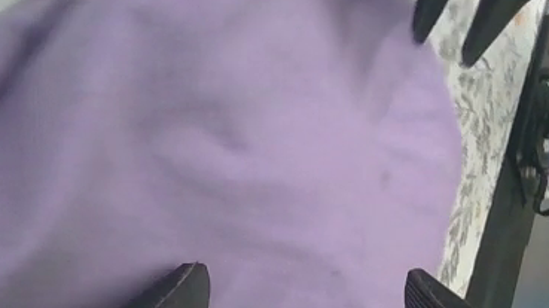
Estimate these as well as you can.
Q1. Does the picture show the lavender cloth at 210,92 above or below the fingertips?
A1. Above

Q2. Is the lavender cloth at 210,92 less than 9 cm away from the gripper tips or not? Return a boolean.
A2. True

